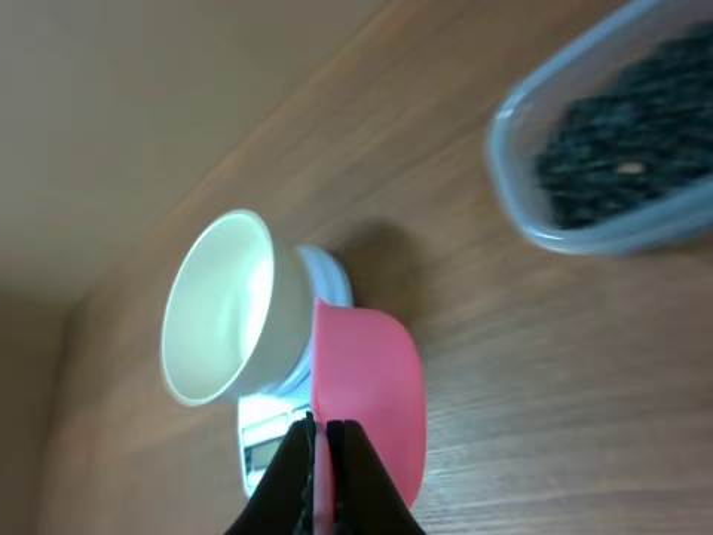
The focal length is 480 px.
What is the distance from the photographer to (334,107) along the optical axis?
0.547m

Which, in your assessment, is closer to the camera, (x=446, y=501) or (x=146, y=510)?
(x=446, y=501)

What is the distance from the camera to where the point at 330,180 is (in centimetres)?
51.3

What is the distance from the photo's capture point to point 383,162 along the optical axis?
463 millimetres

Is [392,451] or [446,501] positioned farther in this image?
[446,501]

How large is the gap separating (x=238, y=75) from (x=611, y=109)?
1.518 ft

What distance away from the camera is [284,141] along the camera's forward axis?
1.981 feet

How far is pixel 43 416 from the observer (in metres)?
0.928

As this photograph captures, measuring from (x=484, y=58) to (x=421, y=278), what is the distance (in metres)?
0.197

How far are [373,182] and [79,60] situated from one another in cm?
39.1

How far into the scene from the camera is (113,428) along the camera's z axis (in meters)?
0.706

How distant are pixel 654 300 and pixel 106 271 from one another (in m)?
0.935

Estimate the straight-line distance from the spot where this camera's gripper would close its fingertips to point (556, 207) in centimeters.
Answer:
22.4

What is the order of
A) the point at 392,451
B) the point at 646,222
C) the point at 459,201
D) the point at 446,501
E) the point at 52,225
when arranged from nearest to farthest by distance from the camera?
1. the point at 392,451
2. the point at 646,222
3. the point at 446,501
4. the point at 459,201
5. the point at 52,225

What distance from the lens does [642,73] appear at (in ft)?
0.865

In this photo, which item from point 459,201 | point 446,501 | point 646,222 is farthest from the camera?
point 459,201

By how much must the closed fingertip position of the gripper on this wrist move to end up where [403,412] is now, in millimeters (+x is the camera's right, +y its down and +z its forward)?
(19, 6, 41)

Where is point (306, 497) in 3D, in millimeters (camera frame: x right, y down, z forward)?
(-7, 31, 65)

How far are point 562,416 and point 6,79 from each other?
68.5cm

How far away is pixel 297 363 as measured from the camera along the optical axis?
39.7 centimetres

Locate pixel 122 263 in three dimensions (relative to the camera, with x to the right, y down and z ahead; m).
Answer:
(-0.446, -0.007, 0.890)

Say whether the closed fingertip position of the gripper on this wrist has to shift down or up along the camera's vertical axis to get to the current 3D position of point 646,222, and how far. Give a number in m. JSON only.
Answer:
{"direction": "up", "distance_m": 0.055}

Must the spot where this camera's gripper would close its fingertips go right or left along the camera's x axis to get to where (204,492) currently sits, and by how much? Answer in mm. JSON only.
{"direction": "left", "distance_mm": 157}

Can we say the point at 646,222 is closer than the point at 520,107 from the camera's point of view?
Yes

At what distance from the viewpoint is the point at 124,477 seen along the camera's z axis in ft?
2.092

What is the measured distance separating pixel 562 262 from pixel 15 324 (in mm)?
1070

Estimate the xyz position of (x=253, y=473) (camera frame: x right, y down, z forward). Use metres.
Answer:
(-0.094, 0.187, 0.431)
